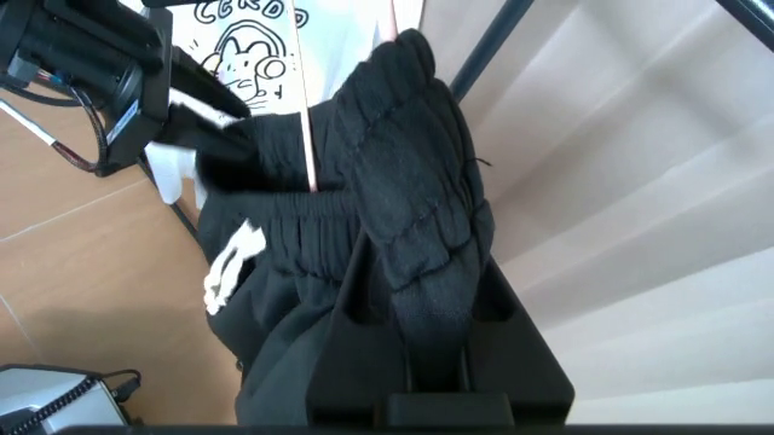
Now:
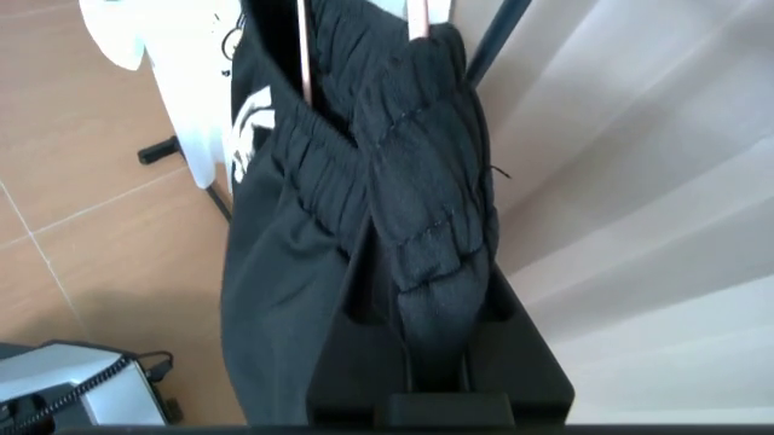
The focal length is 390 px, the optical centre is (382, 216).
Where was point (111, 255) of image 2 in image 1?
[66, 272]
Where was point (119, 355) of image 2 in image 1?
[83, 377]
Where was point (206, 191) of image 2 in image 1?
[170, 206]
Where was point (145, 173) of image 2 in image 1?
[101, 186]
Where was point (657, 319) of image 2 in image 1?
[600, 316]
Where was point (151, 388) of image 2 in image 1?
[119, 408]
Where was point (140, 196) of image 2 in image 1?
[97, 209]
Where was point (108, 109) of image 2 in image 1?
[58, 118]
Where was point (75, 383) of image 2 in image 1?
[36, 408]
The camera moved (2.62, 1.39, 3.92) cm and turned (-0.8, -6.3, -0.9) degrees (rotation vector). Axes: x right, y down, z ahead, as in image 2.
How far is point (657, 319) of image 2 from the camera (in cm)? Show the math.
Match in image 1: (600, 316)
Lens distortion: small
Without the rotation = (600, 316) rotated by (0.8, 6.3, 0.9) degrees = (658, 321)
Shift in y = 321 - 319 = 2 px, too small to triangulate
Depth by eye ≈ 66.1 cm
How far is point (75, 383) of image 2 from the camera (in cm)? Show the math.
Match in image 1: (36, 408)
Lens distortion: small
Without the rotation = (36, 408) rotated by (0.8, 6.3, 0.9) degrees = (105, 381)
Shift in x = 105 - 75 = 30 px
Pixels from centre = 105 - 382 = -277 px
Depth = (focal length × move right - pixels from centre × move ahead) / shift = (390 × 2.62 - (-277) × 3.92) / 30 = (1021.8 - (-1085.84)) / 30 = 2107.64 / 30 = 70.3 cm
